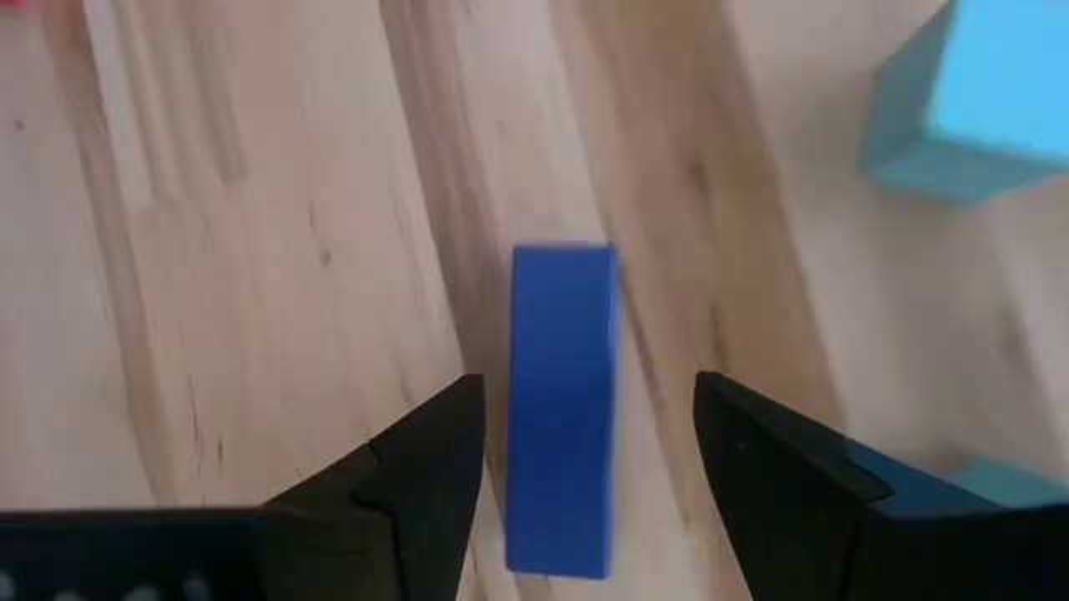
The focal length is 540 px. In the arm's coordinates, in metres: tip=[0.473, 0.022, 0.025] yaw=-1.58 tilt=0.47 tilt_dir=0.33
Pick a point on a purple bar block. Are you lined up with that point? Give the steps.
Purple bar block: pixel (560, 416)
Spot straight below the gripper: (602, 389)
Offset right in the image ≈ -0.009 m
Offset up in the image ≈ -0.006 m
Image right, in the arm's axes = (cos(yaw), sin(yaw)) = (cos(-1.58), sin(-1.58)) = (-0.009, -1.000)
Image up, in the arm's axes = (-sin(yaw), cos(yaw)) = (1.000, -0.009)
Move = offset right · image right + offset up · image up = -0.009 · (-0.009, -1.000) + (-0.006) · (1.000, -0.009) = (-0.006, 0.009) m
New position = tip + move = (0.473, 0.022) + (-0.006, 0.009) = (0.467, 0.031) m
Distance to move = √((-0.006)² + 0.009²) = 0.011 m
Lined up (within 0.02 m)? 0.011 < 0.02, so yes
